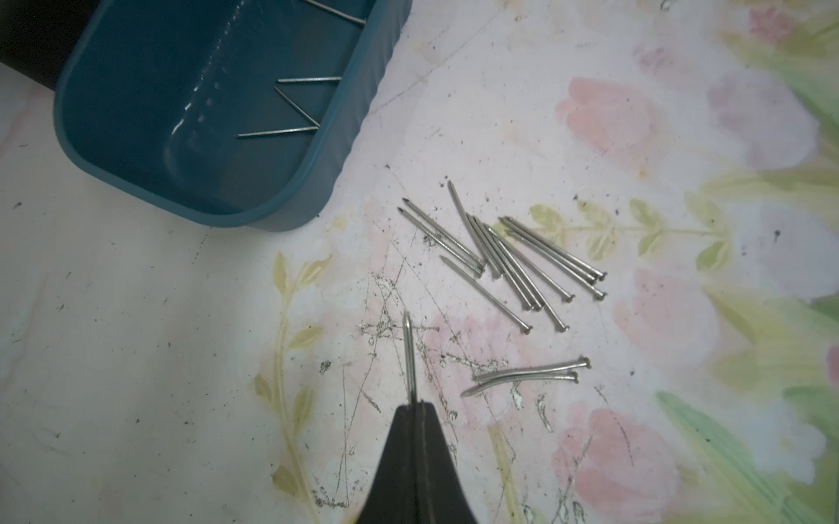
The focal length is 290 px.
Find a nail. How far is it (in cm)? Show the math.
Position in the image: (522, 324)
Edges: (444, 256), (530, 331)
Apparent span = √((530 - 444)² + (331 - 256)²) = 114 px
Physical span ≈ 7.4 cm
Distance from the camera = focal length × physical span / apparent span = 290 × 7.4 / 114 = 18.8 cm
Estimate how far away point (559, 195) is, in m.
0.210
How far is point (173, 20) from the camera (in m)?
0.210
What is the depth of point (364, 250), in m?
0.213
